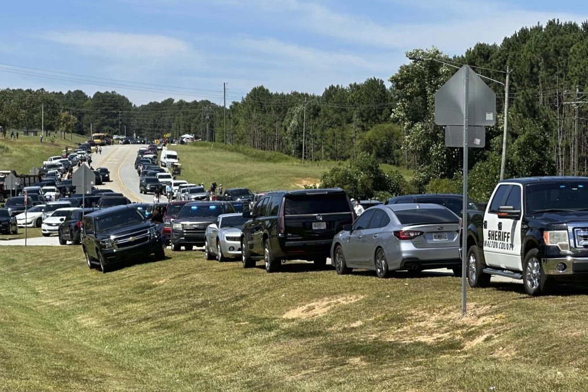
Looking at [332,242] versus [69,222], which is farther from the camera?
[69,222]

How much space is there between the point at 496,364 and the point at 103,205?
48794mm

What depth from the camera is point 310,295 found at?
20039 millimetres

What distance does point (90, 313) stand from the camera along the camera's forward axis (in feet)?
79.2

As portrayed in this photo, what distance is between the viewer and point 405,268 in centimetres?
2031

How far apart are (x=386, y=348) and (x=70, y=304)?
45.3ft

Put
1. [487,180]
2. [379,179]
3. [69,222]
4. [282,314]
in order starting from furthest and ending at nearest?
[379,179], [487,180], [69,222], [282,314]

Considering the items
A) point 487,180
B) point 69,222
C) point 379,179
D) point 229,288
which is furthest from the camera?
point 379,179

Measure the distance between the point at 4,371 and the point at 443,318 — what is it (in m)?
6.29

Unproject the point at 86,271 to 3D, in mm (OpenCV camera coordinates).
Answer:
(-6646, 2409, 33591)

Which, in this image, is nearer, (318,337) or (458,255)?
(318,337)

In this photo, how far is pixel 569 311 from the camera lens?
1362 centimetres

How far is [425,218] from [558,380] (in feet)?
32.2

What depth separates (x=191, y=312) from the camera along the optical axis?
2135 cm

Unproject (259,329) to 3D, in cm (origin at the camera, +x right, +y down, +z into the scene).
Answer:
(-59, 228, 1785)

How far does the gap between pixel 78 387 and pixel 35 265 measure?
972 inches

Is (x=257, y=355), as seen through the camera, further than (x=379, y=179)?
No

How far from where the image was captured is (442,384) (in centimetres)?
1189

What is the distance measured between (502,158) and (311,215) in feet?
97.9

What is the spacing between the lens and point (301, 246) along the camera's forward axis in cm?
2483

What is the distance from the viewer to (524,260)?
15.6m

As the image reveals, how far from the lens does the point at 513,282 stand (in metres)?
18.8

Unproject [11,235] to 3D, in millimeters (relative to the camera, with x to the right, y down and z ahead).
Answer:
(-15794, 2182, 58635)
